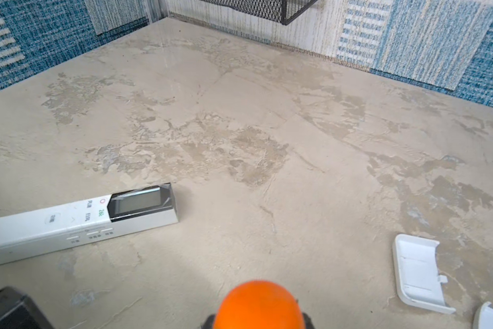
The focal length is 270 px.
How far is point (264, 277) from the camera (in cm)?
21.9
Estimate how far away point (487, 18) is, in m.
0.361
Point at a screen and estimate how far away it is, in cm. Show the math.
Position in the image: (139, 199)
Edge pixels: (115, 206), (160, 196)
Apparent size = √((160 − 115)² + (206 − 196)²) = 46 px
True size ≈ 3.8 cm
Distance = focal length × true size ÷ apparent size = 270 × 3.8 ÷ 46 = 22.3 cm
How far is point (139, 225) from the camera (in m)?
0.239
